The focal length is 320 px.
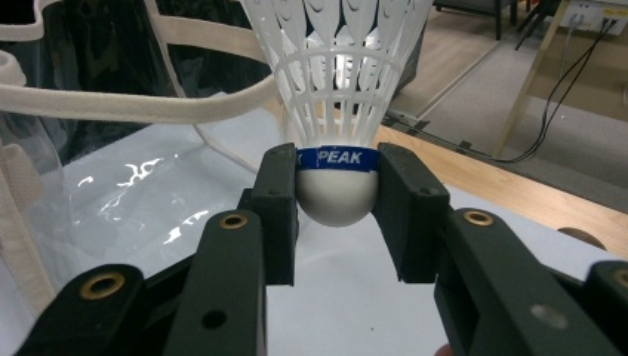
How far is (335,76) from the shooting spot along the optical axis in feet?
0.32

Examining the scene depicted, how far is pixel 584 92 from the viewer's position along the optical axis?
46.02 inches

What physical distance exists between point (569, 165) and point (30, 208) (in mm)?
1970

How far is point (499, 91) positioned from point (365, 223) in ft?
7.28

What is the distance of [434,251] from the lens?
0.08 meters

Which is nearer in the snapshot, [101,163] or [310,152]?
[310,152]

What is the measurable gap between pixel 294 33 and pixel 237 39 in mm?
234

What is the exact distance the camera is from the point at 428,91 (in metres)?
2.10

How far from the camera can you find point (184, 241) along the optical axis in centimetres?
32.8

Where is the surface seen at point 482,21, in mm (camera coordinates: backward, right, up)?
(-3241, 1710, 1583)

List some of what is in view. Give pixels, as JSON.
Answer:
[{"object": "shuttlecock", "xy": [336, 111]}]

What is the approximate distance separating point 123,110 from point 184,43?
236mm

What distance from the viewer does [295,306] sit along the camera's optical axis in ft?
0.90

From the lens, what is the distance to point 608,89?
43.93 inches

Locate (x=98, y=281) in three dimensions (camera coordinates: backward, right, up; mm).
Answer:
(-58, -39, -19)

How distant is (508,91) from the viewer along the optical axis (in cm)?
211.6

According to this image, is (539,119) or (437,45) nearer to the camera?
(539,119)

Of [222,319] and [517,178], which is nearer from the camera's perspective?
[222,319]
